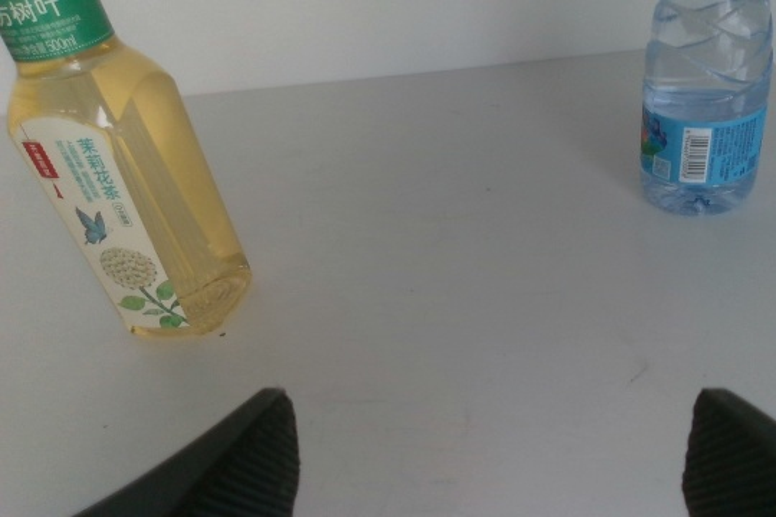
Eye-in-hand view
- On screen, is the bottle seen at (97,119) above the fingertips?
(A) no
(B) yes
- B
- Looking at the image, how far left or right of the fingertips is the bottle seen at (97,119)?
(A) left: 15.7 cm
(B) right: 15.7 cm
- A
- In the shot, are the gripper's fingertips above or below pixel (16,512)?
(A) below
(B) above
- B
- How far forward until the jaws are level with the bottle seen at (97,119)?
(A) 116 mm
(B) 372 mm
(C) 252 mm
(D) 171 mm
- D
